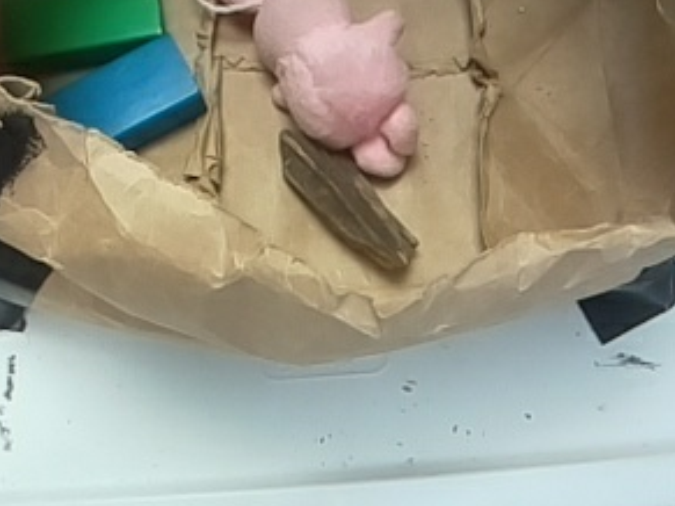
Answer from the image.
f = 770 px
Locate a pink plush and estimate the distance from the camera (cm). If something is missing from the image, reply "null". -> (335, 56), 27.9 centimeters
Measure how far the wood chip seen at (344, 203) and the point at (200, 309) are from each other. Report lengths in cm. Reply in plain English. If something is missing from the image, reply "null". -> They're about 11.9 centimeters apart.
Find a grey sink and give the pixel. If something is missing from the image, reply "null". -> null
Can you measure the point at (518, 398) to the point at (247, 170)? Report lengths in cm. Reply in plain English. -> Roughly 13.6 centimeters in a straight line.
